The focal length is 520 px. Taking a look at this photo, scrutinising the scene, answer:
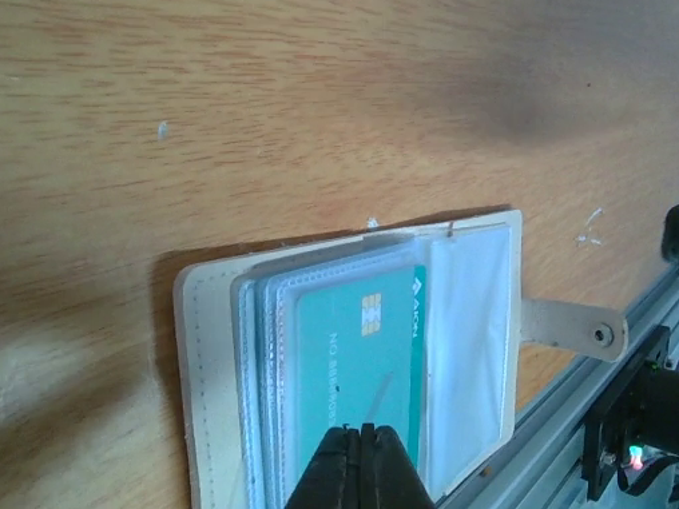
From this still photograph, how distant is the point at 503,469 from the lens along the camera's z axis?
0.267m

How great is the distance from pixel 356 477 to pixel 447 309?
0.355ft

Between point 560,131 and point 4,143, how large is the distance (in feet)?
0.754

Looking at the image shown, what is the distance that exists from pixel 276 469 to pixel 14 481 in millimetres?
53

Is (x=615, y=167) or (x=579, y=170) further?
(x=615, y=167)

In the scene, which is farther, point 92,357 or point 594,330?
point 594,330

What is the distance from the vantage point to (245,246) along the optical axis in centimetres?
12.1

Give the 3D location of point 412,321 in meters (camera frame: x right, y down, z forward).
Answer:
(0.022, 0.020, 0.154)

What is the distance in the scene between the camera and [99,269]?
0.097 meters

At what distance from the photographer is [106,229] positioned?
97 mm

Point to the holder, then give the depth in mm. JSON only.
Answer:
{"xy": [214, 394], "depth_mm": 114}

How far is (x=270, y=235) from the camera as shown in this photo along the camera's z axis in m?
0.125

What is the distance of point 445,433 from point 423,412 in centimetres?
2.4

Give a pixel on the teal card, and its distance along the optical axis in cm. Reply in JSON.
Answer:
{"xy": [354, 348], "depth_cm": 13.6}

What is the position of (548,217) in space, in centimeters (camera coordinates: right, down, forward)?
(10.1, -1.8, 24.9)

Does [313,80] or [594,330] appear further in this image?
[594,330]

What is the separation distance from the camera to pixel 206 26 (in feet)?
0.350

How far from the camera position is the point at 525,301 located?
0.744 feet

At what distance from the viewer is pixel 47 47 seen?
0.285 ft
